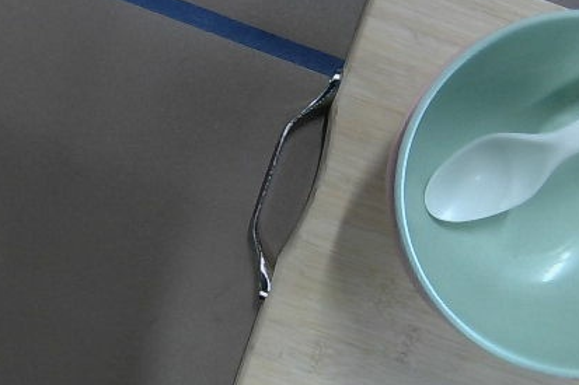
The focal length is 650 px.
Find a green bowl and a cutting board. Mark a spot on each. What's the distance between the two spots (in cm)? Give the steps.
Green bowl: at (574, 284), depth ≈ 28.1 cm
Cutting board: at (355, 371), depth ≈ 31.3 cm
Gap in the image plane ≈ 10.1 cm
Depth gap = 31.3 - 28.1 = 3.2 cm
Straight-line distance = sqrt(gap in the image plane^2 + depth gap^2) = sqrt(10.1^2 + 3.2^2) = 10.6 cm
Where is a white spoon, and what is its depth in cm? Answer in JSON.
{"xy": [498, 170], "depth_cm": 27.4}
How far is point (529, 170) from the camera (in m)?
0.268
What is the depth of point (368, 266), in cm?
31.0
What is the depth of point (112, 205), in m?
0.316
